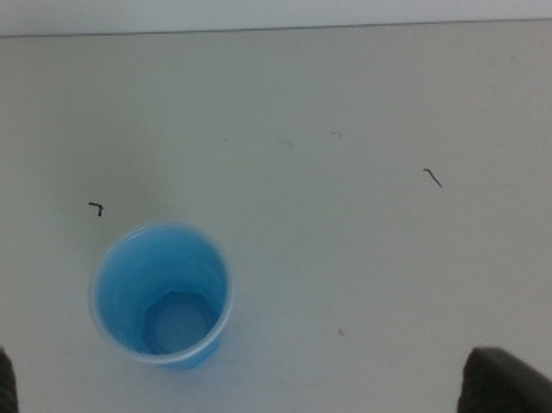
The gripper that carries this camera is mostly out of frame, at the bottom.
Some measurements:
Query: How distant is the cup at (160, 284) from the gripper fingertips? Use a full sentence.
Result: The cup at (160, 284) lies roughly 30.4 centimetres from the fingertips.
